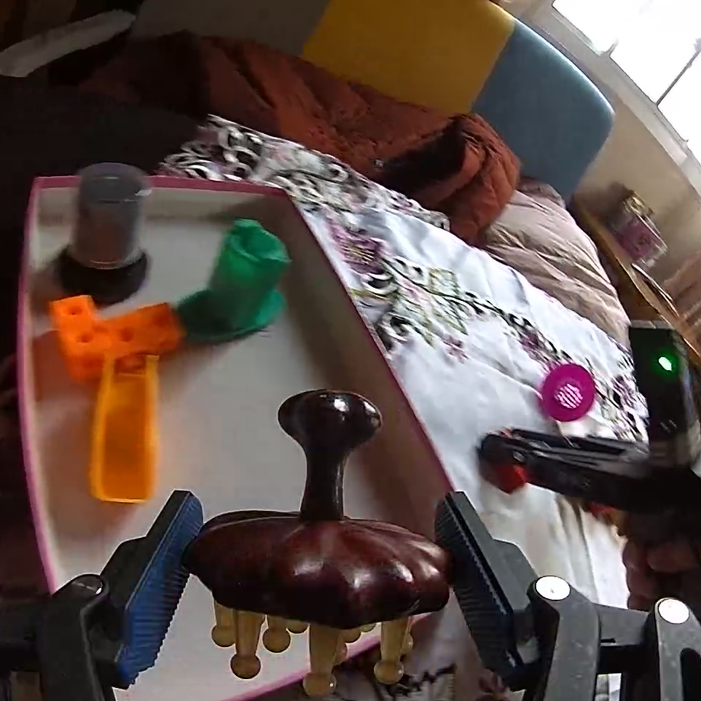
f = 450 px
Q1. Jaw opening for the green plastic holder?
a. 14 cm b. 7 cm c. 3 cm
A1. b

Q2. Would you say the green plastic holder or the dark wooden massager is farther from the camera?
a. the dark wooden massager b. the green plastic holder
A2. b

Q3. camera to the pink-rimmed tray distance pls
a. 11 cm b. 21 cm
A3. b

